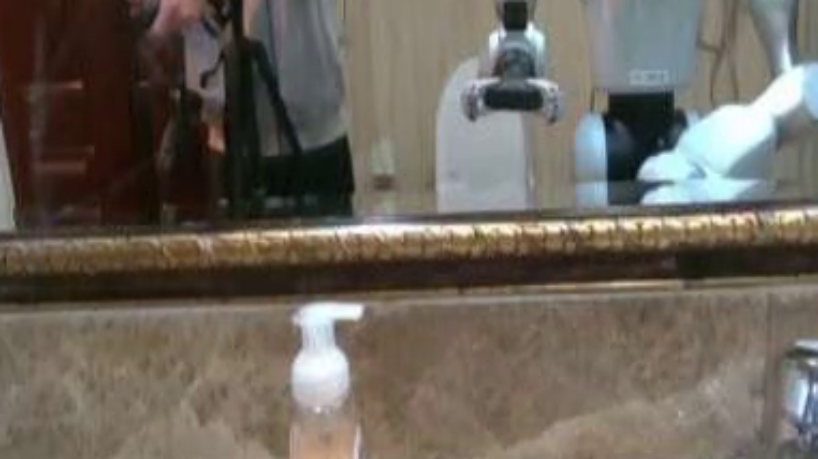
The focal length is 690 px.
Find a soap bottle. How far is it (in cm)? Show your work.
Pixel: (327, 436)
Endpoints: (290, 431), (358, 428)
Apparent size = √((358 - 290)² + (431 - 428)²) = 68 px
Actual size ≈ 4.7 cm
Distance = focal length · actual size / apparent size = 690 · 4.7 / 68 = 47.7 cm
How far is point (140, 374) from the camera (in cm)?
59.1
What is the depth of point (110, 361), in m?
0.590
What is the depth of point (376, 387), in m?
0.584
